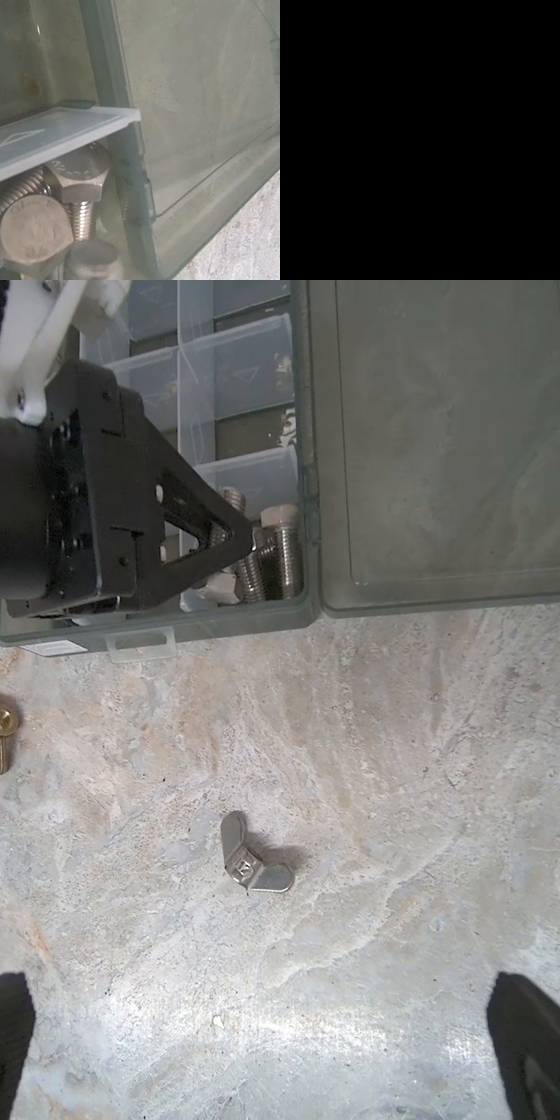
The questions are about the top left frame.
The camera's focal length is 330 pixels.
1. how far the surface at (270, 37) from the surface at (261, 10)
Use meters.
0.022 meters
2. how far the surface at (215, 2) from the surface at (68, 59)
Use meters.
0.109 meters
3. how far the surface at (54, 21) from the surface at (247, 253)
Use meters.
0.218 meters
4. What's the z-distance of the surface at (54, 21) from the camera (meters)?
0.134 meters
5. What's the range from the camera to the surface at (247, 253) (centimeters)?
26.9 centimeters
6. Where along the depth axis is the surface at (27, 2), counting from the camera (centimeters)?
12.5 centimeters
